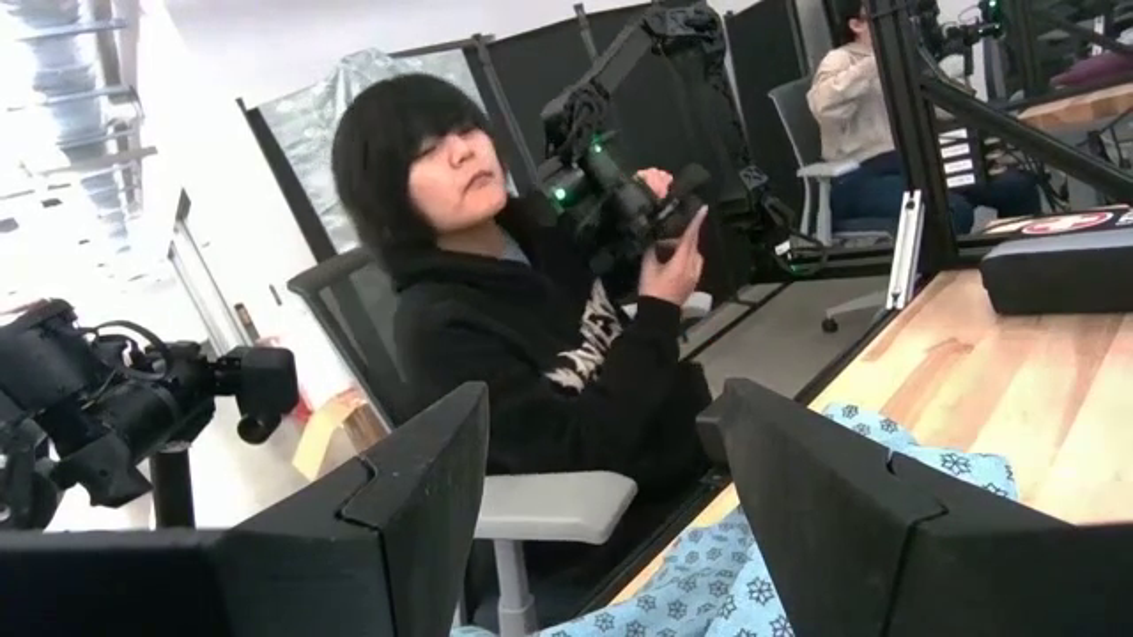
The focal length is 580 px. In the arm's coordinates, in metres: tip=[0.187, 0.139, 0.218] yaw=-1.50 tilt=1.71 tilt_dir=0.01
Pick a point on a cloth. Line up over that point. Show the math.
Cloth: pixel (710, 598)
Going straight down, the gripper lands: below the picture
Error right in the picture ≈ 0.000 m
Error up in the picture ≈ 0.141 m
Picture right, in the arm's axes = (cos(yaw), sin(yaw)) = (cos(-1.50), sin(-1.50)) = (0.071, -0.997)
Picture up, in the arm's axes = (-sin(yaw), cos(yaw)) = (0.997, 0.071)
Move = error right × picture right + error up × picture up = 0.000 × (0.071, -0.997) + 0.141 × (0.997, 0.071) = (0.141, 0.010) m
Target = tip + move = (0.187, 0.139) + (0.141, 0.010) = (0.328, 0.149) m
Length of the move = √(0.141² + 0.010²) = 0.141 m
Lined up to begin with (within 0.02 m)? 0.141 ≥ 0.02, so no
